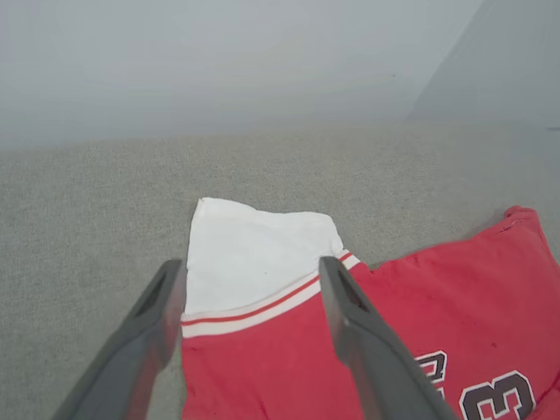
Query: Estimate depth: point (540, 289).
1) 35.9 cm 2) 62.1 cm
Result: 1)
Query: please estimate depth for point (40, 87)
1) 29.0 cm 2) 59.9 cm 3) 41.7 cm 4) 20.2 cm
Result: 3)
Query: Depth reading at point (105, 164)?
1) 33.3 cm 2) 22.8 cm
Result: 1)
Query: From this vantage point, how far off is point (327, 44)?
1) 54.5 cm 2) 8.9 cm 3) 16.3 cm 4) 29.8 cm
Result: 1)
Query: How far is point (318, 394) from where the picture was taken?
1) 24.9 cm 2) 12.5 cm
Result: 1)
Query: Could you estimate how far point (116, 253) is from the camera?
1) 13.2 cm 2) 6.3 cm 3) 27.7 cm 4) 58.0 cm
Result: 3)
Query: At what distance from the camera does point (45, 90) appear?
1) 42.2 cm 2) 87.0 cm
Result: 1)
